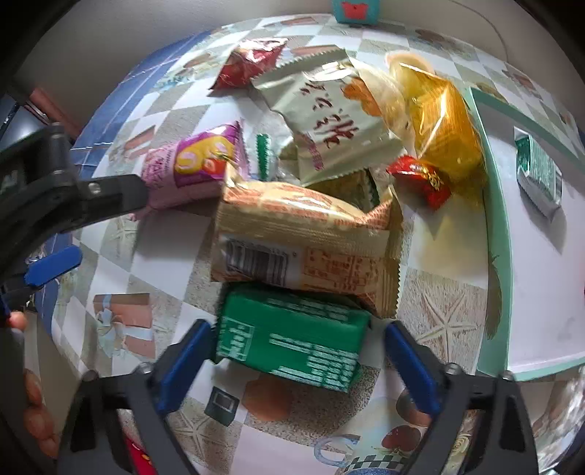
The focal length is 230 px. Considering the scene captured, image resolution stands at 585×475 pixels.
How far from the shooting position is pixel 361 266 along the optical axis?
3.51 inches

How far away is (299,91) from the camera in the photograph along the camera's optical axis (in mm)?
102

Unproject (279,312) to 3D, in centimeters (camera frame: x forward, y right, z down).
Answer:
(10.1, -0.8, 2.5)

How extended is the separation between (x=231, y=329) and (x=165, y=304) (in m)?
0.073

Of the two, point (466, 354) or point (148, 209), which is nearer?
point (466, 354)

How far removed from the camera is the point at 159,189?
13.0 centimetres

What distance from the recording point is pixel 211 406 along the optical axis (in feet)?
0.382

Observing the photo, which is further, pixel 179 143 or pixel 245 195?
pixel 179 143

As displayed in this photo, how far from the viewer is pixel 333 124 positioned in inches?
3.96

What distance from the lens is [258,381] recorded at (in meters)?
0.119

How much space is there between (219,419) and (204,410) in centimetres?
1.2

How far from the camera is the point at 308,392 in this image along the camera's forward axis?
4.46 inches

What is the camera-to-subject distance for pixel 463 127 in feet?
0.305

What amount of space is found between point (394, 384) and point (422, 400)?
5.3 cm

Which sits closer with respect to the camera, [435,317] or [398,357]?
[398,357]

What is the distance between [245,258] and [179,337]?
0.086 m

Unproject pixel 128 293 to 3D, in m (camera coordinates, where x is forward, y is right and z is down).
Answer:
(0.148, -0.141, 0.030)

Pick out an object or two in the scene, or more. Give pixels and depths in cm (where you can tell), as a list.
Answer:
- orange-and-cream pack (307, 237): 8.8 cm
- yellow bag (439, 120): 10.2 cm
- green snack pack (293, 340): 9.8 cm
- small red candy (421, 180): 11.7 cm
- green-and-white packet (539, 175)
- beige pack (329, 124): 10.1 cm
